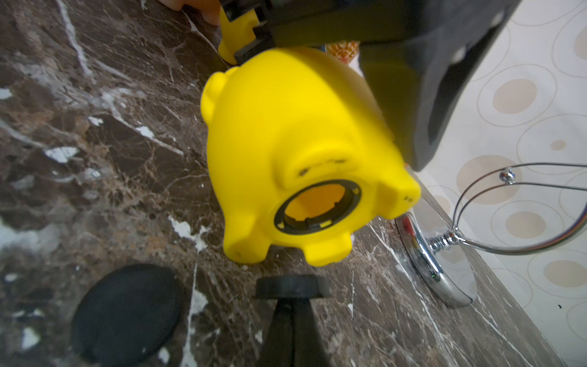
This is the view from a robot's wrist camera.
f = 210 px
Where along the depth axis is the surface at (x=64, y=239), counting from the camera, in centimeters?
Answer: Around 8.4 centimeters.
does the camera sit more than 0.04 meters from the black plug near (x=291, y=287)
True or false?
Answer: true
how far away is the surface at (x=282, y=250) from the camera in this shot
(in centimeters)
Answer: About 14.5 centimeters from the camera.
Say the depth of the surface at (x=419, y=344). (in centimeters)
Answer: I'd estimate 18.2 centimeters.
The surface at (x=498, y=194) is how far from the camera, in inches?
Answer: Its depth is about 17.5 inches.
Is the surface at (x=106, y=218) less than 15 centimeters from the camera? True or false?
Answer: true
